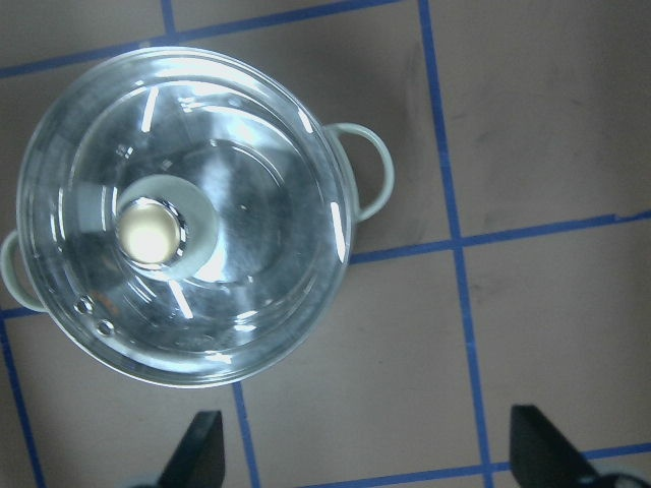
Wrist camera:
The distance from the fingertips to the lid is 176 mm.
